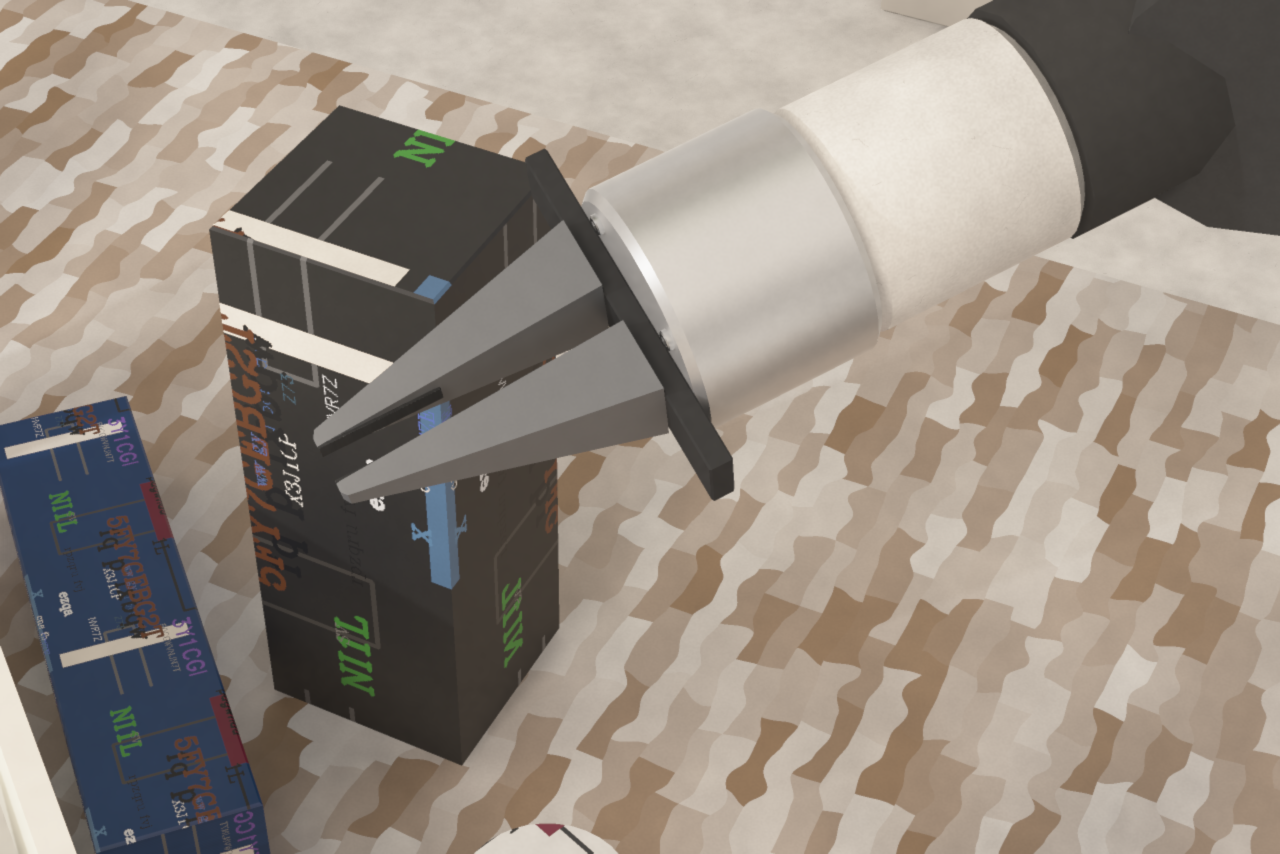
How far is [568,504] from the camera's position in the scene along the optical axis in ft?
2.56

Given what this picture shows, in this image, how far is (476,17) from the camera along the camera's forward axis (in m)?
2.26

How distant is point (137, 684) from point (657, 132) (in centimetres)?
150.1

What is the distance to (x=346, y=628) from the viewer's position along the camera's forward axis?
67.8 centimetres

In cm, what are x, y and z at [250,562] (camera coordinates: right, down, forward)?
(-13.0, 4.5, 75.9)

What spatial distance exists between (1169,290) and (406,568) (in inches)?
55.84

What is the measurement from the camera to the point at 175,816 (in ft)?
2.08

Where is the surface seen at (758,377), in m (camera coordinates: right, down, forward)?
(0.027, -0.011, 0.513)

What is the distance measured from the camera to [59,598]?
0.69m

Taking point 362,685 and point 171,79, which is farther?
point 171,79

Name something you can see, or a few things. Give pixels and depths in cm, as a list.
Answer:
- box (305, 337): 60.4 cm

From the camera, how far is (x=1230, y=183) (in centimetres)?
54.1

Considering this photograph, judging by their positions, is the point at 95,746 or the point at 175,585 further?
the point at 175,585

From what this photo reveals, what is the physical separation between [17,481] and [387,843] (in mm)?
173

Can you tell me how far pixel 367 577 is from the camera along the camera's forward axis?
2.158ft

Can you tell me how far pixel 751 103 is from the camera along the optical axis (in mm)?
2156

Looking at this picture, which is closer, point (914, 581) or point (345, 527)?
point (345, 527)

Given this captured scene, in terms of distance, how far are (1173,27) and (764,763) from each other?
0.915 ft
